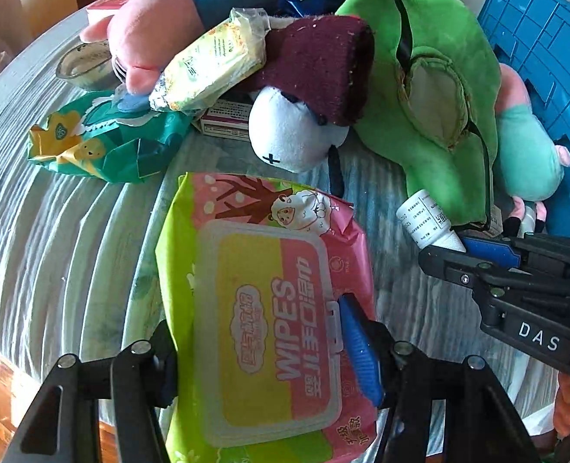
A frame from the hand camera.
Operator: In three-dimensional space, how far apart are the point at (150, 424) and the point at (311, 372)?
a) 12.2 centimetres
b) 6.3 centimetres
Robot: b
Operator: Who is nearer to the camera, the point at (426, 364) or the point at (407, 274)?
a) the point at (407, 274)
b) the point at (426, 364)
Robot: b
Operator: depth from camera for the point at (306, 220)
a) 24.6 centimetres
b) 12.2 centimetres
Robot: b
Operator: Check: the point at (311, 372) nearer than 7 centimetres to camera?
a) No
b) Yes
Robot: a
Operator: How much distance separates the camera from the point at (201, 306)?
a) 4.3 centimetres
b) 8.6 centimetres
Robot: b
